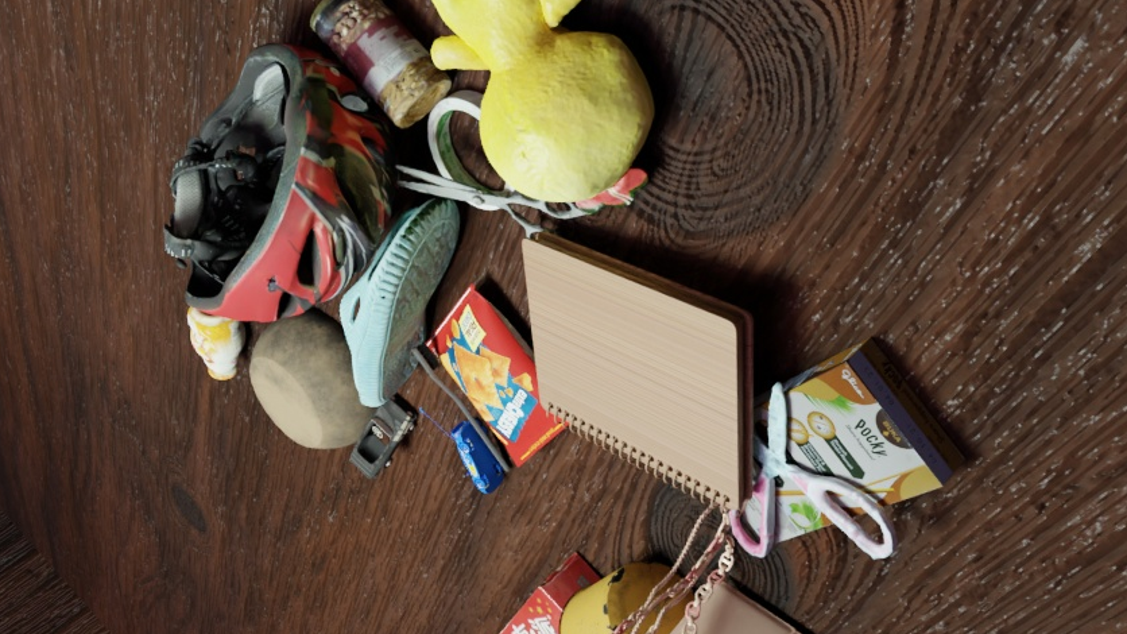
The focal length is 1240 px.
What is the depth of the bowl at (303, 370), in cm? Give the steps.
Opposite edges: (280, 320), (333, 449)
True size ≈ 15.0 cm
Size in pixels = √((333 − 280)² + (449 − 320)²) = 139 px
Distance from the camera = focal length × true size / size in pixels = 1240 × 15.0 / 139 = 133.8 cm
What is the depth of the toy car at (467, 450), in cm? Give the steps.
Opposite edges: (434, 420), (483, 494)
True size ≈ 8.8 cm
Size in pixels = √((483 − 434)² + (494 − 420)²) = 89 px
Distance from the camera = focal length × true size / size in pixels = 1240 × 8.8 / 89 = 122.6 cm
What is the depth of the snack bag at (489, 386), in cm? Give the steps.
Opposite edges: (452, 309), (549, 443)
True size ≈ 14.7 cm
Size in pixels = √((549 − 452)² + (443 − 309)²) = 165 px
Distance from the camera = focal length × true size / size in pixels = 1240 × 14.7 / 165 = 110.5 cm
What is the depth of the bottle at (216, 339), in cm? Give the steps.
Opposite edges: (216, 316), (216, 379)
True size ≈ 7.4 cm
Size in pixels = 379 − 316 = 63 px
Distance from the camera = focal length × true size / size in pixels = 1240 × 7.4 / 63 = 145.7 cm
